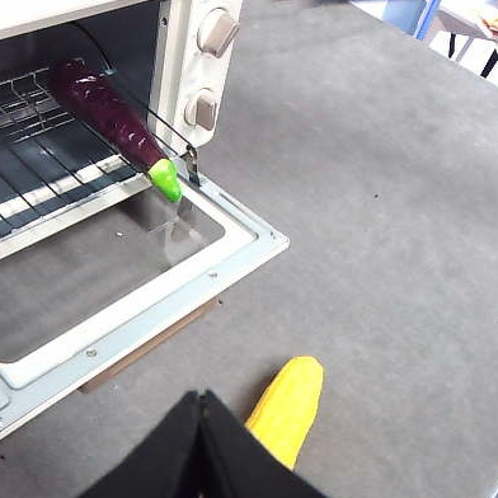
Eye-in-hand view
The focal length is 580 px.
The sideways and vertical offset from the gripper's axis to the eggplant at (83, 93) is 99 mm to the left and 59 mm up.
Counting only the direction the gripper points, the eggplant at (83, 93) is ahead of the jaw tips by 412 mm.
